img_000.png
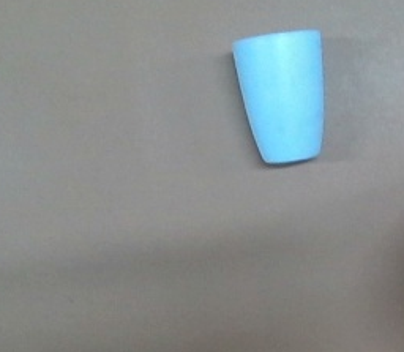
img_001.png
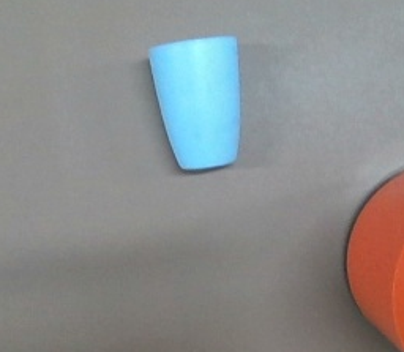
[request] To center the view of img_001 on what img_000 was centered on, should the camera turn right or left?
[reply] left
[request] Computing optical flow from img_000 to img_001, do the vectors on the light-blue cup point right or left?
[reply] left
